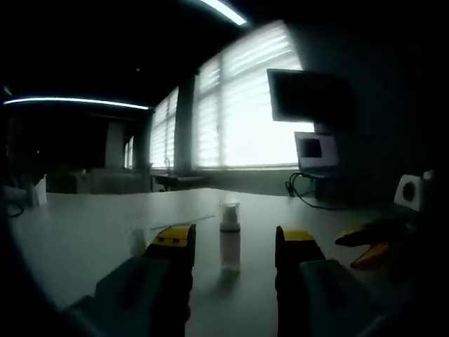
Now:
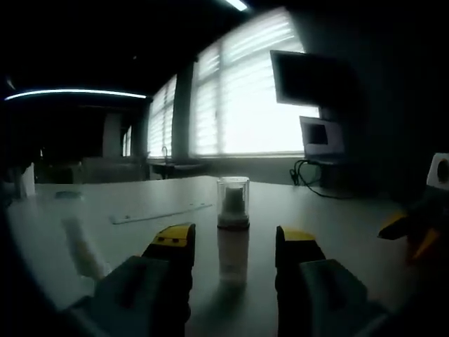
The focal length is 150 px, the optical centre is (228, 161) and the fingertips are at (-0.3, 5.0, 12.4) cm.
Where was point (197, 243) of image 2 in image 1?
[198, 245]
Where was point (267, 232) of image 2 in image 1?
[260, 237]
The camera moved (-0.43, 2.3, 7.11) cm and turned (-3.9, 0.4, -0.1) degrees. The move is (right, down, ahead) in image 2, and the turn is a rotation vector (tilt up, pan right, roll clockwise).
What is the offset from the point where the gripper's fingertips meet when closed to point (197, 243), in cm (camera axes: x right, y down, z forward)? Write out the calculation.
Match in image 1: (198, 245)
Lens distortion: too large to triangulate
Estimated depth ≈ 21.8 cm
Right of the camera ≈ -5.2 cm
Down from the camera ≈ 13.7 cm
From the fingertips = (right, down, depth) - fingertips = (-5.2, 13.7, 21.8) - (-0.3, 5.0, 12.4) = (-4.9, 8.7, 9.4) cm
Between the fingers? no
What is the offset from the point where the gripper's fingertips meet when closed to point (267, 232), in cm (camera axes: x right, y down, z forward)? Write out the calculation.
Match in image 1: (260, 237)
Lens distortion: too large to triangulate
Estimated depth ≈ 25.7 cm
Right of the camera ≈ 7.4 cm
Down from the camera ≈ 13.5 cm
From the fingertips = (right, down, depth) - fingertips = (7.4, 13.5, 25.7) - (-0.3, 5.0, 12.4) = (7.7, 8.5, 13.3) cm
Between the fingers? no
